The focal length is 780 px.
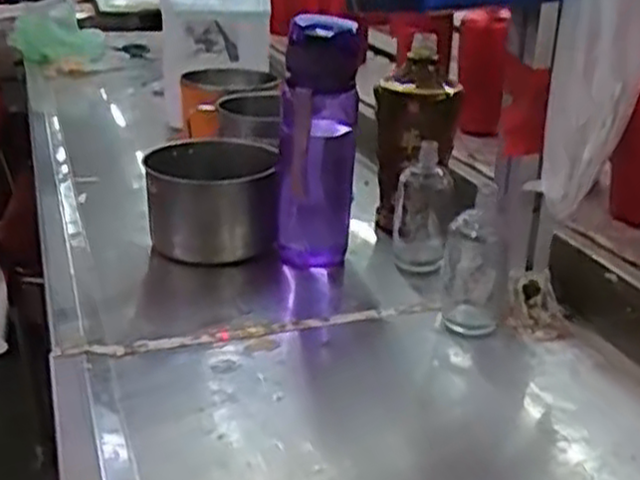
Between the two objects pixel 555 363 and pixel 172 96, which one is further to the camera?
pixel 172 96

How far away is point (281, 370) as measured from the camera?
0.585 metres

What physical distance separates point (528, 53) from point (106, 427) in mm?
415

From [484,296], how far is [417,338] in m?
0.067

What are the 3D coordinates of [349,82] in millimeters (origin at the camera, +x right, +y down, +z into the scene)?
(26, -138, 684)

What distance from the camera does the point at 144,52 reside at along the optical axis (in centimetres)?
138.1

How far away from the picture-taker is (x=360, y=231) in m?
0.817

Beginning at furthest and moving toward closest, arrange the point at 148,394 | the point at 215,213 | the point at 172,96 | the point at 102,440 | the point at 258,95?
the point at 172,96 > the point at 258,95 > the point at 215,213 > the point at 148,394 > the point at 102,440

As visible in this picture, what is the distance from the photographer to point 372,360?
25.01 inches

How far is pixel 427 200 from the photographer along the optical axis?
71.8 centimetres

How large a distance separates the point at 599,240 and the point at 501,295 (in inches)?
6.09

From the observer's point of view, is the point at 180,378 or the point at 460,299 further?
the point at 460,299

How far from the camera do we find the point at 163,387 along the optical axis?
0.560 metres

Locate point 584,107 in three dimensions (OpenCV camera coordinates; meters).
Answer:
(0.172, -0.086, 0.507)

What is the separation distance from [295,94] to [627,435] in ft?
1.224

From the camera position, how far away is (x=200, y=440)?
19.81 inches

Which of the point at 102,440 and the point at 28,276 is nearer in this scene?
the point at 102,440

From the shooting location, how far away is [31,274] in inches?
49.94

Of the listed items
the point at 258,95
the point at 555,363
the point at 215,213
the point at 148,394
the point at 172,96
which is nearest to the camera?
the point at 148,394

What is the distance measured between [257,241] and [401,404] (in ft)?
0.771

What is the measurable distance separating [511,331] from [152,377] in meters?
0.291

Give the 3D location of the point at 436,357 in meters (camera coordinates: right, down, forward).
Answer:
(0.096, 0.096, 0.638)

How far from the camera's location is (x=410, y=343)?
64.9cm
